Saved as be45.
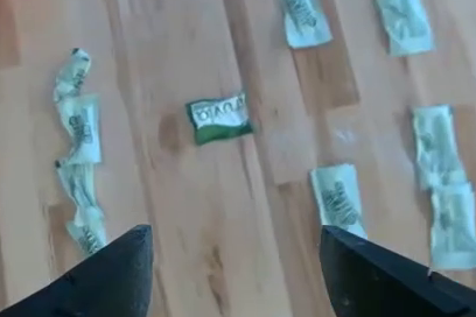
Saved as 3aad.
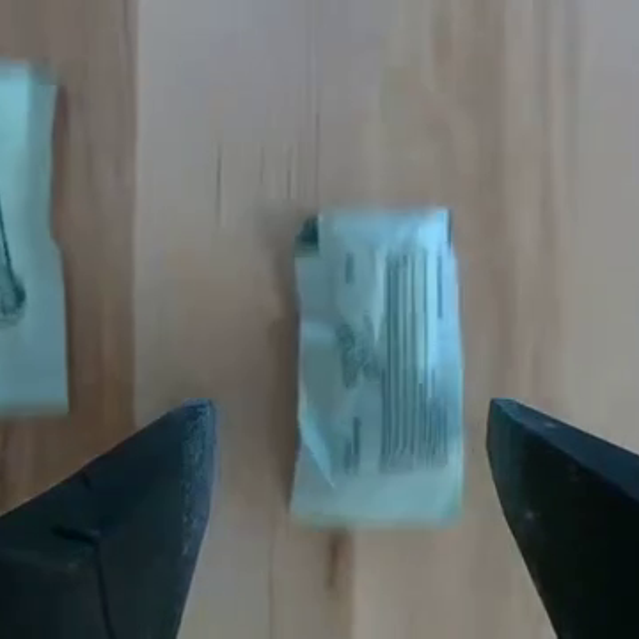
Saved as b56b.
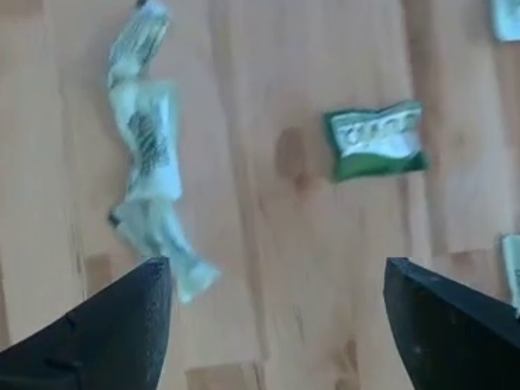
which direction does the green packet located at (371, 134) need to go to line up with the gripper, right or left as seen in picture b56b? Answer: Left.
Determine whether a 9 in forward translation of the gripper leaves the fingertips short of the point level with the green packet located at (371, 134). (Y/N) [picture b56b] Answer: N.
